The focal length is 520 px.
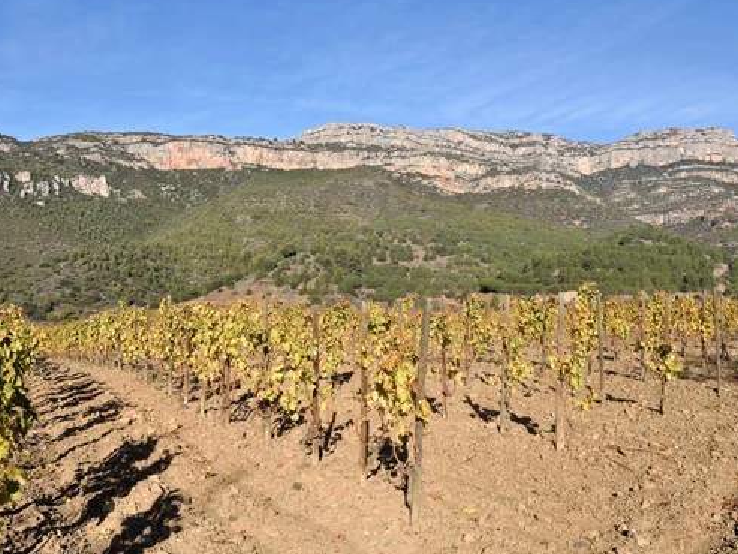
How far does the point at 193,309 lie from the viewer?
53.0 ft

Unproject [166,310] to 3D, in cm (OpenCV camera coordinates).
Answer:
(-746, 125, 1925)

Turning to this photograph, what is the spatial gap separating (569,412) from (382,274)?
51487mm

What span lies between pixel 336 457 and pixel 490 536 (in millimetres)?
3697

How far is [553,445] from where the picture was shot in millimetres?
10377

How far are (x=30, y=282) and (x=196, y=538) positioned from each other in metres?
64.7

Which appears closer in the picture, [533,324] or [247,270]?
[533,324]

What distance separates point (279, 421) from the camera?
12.5 meters

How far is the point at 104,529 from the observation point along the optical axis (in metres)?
7.01

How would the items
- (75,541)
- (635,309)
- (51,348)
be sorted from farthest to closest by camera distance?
(51,348), (635,309), (75,541)

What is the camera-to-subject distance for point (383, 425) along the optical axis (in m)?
8.25

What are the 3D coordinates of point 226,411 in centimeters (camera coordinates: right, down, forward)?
(-351, 331, 1286)

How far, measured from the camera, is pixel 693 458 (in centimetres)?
916

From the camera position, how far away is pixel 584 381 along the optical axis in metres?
16.5

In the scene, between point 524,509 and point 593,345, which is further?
point 593,345

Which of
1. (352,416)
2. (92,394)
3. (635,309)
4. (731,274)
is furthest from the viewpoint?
(731,274)

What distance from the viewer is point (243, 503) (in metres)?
8.03

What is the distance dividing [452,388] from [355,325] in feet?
23.9

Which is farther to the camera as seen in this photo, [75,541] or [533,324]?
[533,324]

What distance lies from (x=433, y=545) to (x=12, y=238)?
88877 millimetres

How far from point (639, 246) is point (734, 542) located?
7242cm

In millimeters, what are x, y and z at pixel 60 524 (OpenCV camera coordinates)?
(-4261, 3427, 7194)

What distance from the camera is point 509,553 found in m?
6.46
